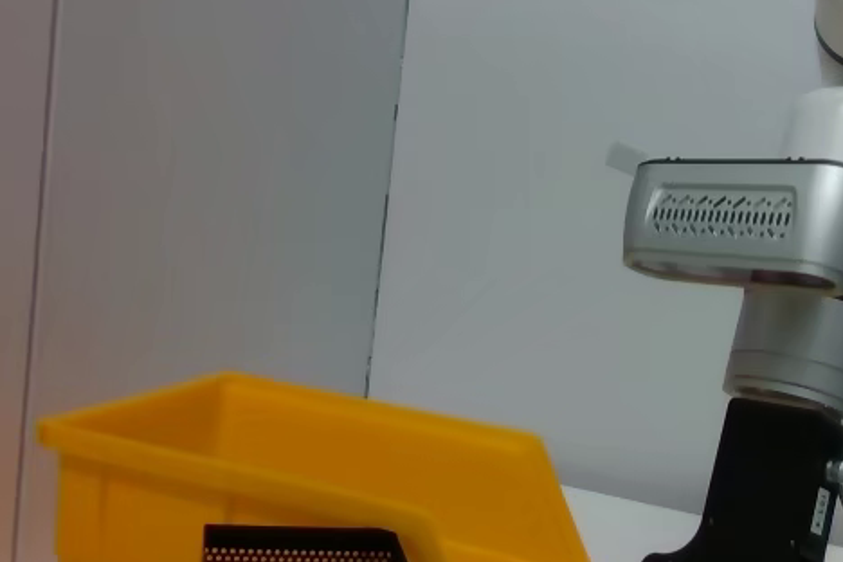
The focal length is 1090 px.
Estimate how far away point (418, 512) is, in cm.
40.9
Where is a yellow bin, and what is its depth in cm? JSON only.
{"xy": [507, 517], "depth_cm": 53.7}
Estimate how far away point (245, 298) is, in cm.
73.4
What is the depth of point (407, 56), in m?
0.918
